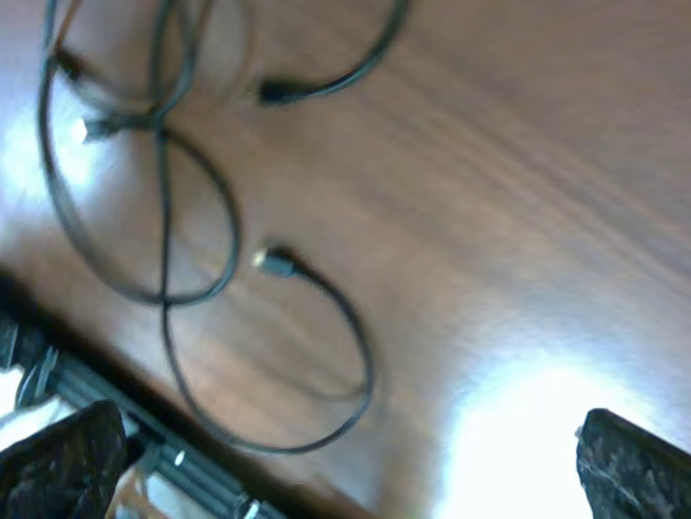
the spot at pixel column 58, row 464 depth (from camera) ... 2.9 inches.
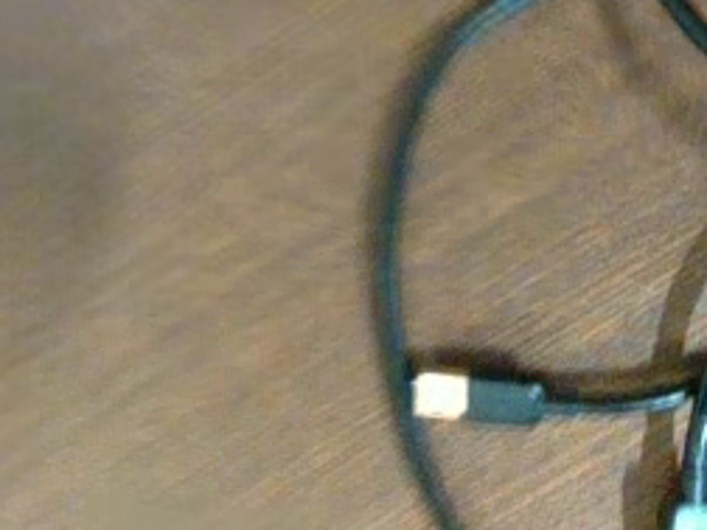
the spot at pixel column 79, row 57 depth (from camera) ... 10.2 inches.
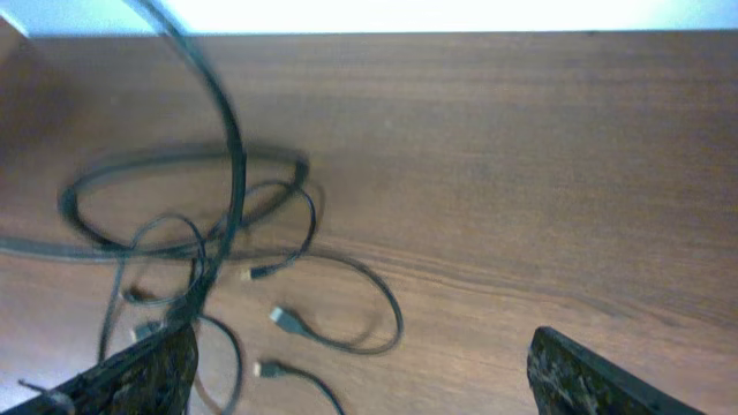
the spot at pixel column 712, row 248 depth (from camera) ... 15.2 inches.
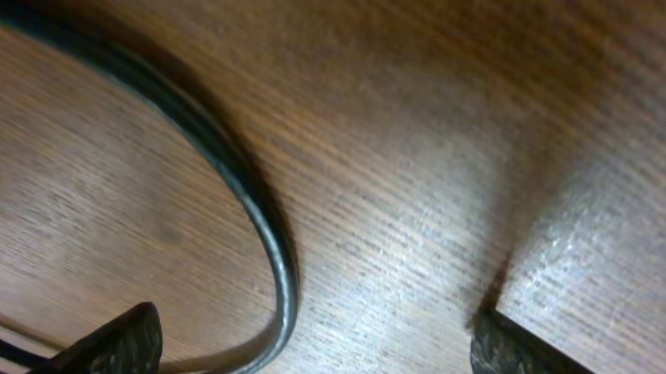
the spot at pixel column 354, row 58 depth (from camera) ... 2.7 inches.
